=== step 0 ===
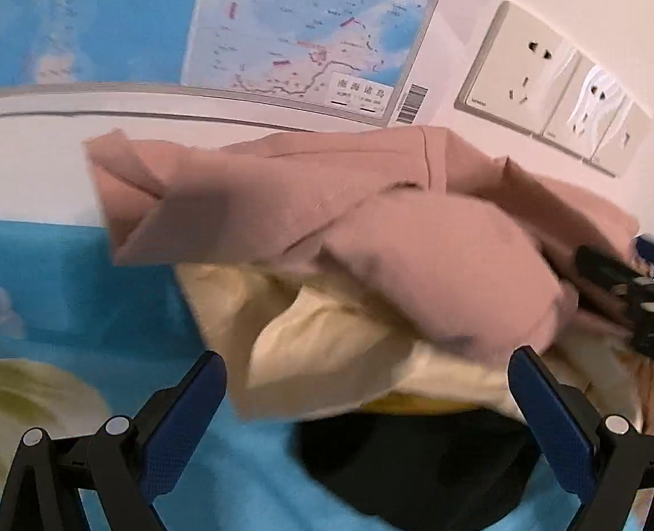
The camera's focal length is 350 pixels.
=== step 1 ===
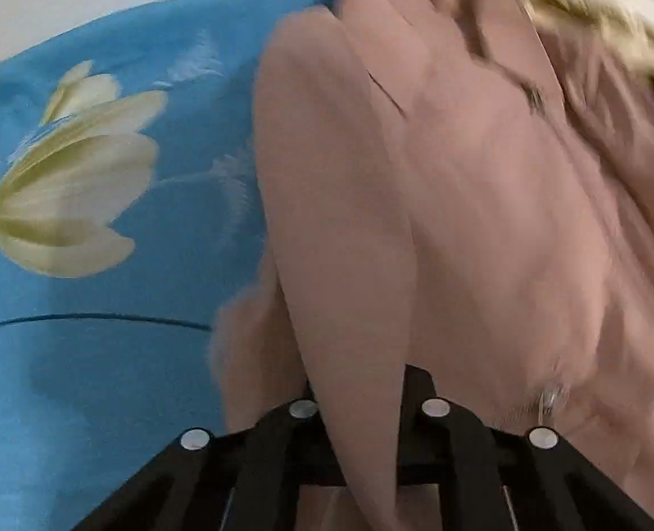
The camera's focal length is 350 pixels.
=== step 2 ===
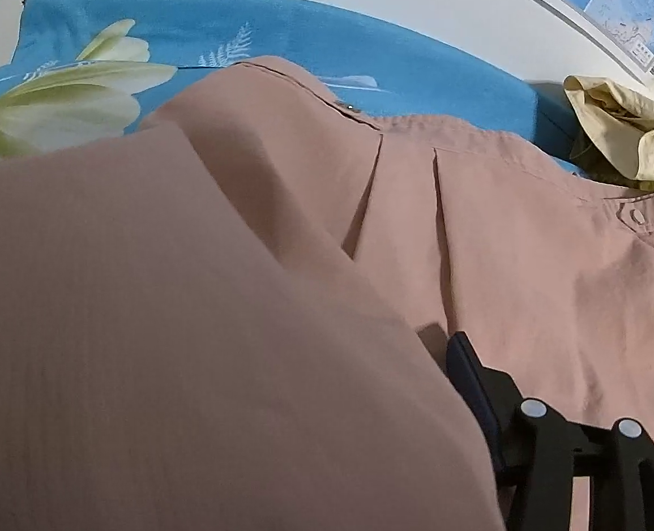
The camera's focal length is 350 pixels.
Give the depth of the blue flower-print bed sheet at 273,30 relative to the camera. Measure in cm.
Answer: 25.0 cm
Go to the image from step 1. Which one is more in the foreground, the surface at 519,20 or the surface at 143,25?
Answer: the surface at 143,25
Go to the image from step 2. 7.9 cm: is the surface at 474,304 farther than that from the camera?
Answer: yes
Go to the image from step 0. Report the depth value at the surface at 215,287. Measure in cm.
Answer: 20.3 cm
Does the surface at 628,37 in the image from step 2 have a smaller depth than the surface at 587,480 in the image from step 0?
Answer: no
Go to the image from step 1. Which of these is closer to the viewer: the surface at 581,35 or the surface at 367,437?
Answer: the surface at 367,437
